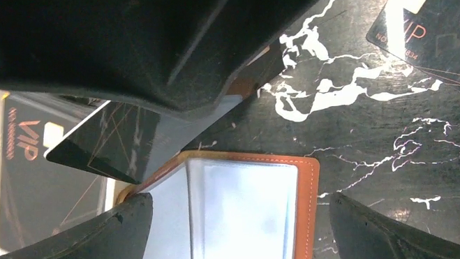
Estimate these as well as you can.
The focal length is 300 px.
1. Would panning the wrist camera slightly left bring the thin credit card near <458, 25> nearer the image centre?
No
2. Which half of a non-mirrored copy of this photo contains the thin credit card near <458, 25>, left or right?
Right
